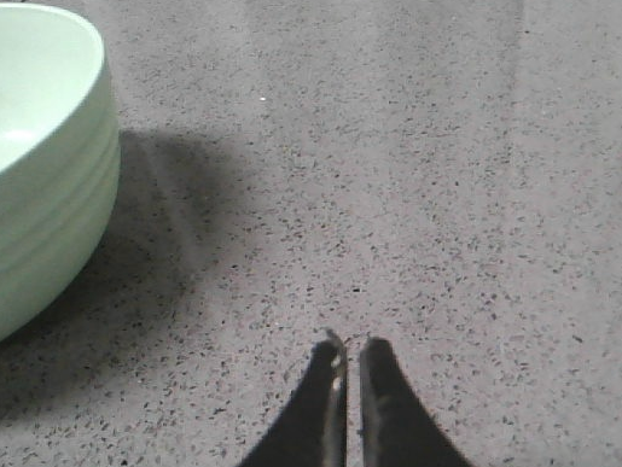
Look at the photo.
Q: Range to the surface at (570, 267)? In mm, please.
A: 243 millimeters
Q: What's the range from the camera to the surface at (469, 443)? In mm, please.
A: 195 millimeters
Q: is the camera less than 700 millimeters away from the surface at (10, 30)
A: yes
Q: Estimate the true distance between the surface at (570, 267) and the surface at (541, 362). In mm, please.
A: 51 millimeters
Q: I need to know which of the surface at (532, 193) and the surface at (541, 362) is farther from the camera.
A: the surface at (532, 193)
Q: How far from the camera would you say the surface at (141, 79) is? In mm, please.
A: 432 millimeters
